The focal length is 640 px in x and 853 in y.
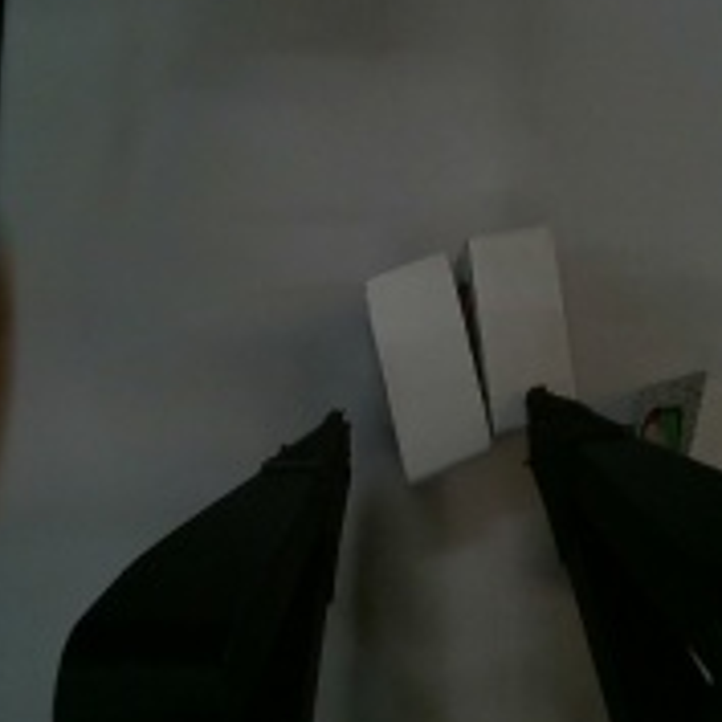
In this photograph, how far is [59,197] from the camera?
0.175 meters

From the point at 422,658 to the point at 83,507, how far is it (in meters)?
0.091

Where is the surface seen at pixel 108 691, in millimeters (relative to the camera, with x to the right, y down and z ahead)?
(-27, 27, 73)

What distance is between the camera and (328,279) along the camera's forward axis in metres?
0.174

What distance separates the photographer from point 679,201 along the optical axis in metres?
0.175

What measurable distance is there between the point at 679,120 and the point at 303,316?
11.7 centimetres

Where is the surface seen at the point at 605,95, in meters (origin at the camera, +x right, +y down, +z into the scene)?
(0.071, -0.058, 0.177)

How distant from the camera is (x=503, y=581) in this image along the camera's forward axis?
169 mm

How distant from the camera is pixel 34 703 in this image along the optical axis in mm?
168

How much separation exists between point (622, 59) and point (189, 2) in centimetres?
12.3

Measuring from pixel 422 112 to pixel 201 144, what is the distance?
0.198 ft

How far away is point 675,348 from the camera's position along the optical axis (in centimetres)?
17.3

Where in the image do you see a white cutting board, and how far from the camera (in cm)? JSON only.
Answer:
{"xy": [189, 91], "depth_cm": 17.6}

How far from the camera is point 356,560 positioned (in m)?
0.170

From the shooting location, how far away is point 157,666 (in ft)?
0.241
